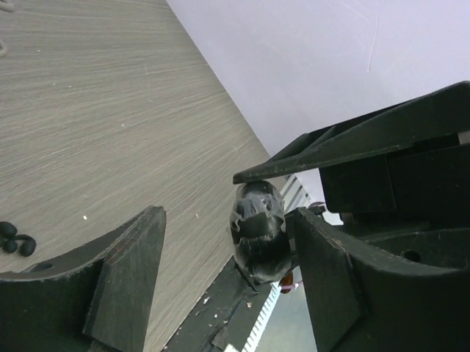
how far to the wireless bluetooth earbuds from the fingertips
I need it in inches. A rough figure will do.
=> The fingertips are 11 inches from the wireless bluetooth earbuds.
